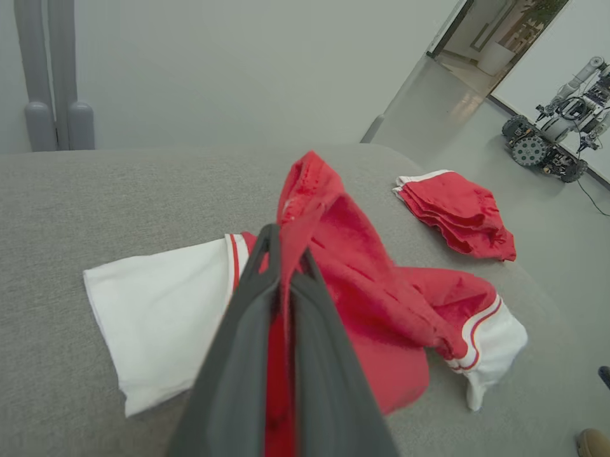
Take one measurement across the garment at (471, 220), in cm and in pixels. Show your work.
Real span ≈ 18.3 cm
Opposite edges: (421, 176), (515, 259)
Span in pixels = √((515 - 421)² + (259 - 176)²) = 125 px
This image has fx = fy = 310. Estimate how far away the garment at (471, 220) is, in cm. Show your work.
Depth = focal length × real span / span in pixels = 310 × 18.3 / 125 = 45.4 cm
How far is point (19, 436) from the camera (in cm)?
15.7
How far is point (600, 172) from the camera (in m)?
2.510
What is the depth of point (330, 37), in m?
0.735
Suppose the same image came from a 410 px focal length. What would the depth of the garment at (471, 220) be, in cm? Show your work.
Depth = focal length × real span / span in pixels = 410 × 18.3 / 125 = 60.0 cm
